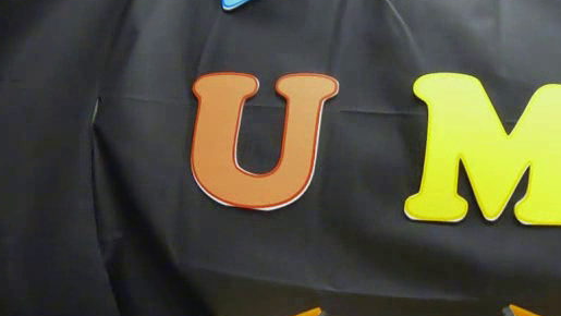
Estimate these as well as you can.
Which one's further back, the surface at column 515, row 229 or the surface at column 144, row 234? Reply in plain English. Of the surface at column 515, row 229 and the surface at column 144, row 234, the one sitting further away is the surface at column 144, row 234.
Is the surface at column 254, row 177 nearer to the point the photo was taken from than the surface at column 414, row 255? No.
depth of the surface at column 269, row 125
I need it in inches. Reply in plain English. Relative to the camera, the surface at column 269, row 125 sits at a depth of 27.4 inches.
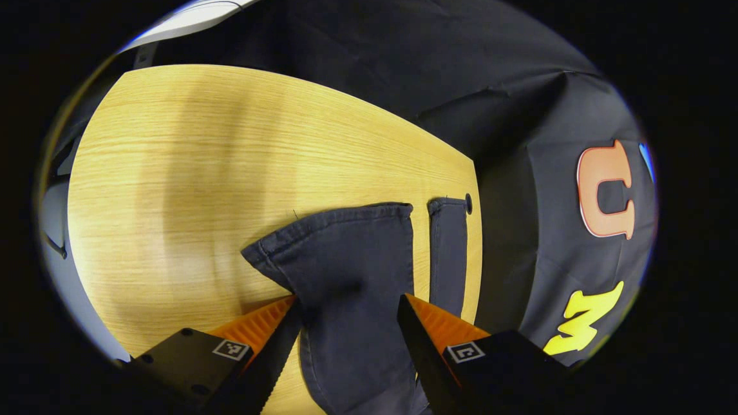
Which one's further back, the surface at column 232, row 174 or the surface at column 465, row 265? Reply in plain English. Of the surface at column 232, row 174 and the surface at column 465, row 265, the one sitting further away is the surface at column 465, row 265.
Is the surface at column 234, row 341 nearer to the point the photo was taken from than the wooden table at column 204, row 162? Yes.
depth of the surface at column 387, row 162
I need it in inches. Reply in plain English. Relative to the camera, the surface at column 387, row 162 sits at a depth of 9.5 inches.
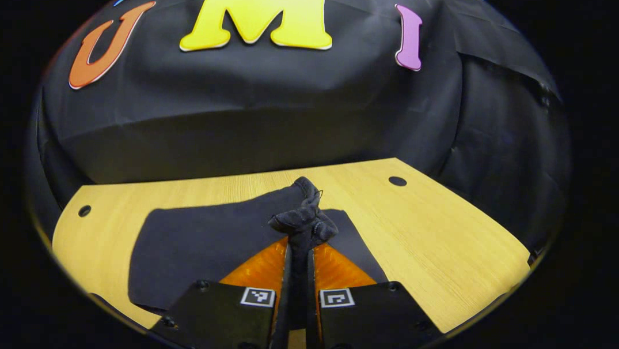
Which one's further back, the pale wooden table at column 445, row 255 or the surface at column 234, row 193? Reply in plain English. Of the pale wooden table at column 445, row 255 and the surface at column 234, row 193, the one sitting further away is the surface at column 234, row 193.
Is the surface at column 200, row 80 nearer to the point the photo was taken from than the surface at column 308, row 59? Yes.
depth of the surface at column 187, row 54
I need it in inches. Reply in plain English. Relative to the camera, the surface at column 187, row 54 sits at a depth of 9.9 inches.
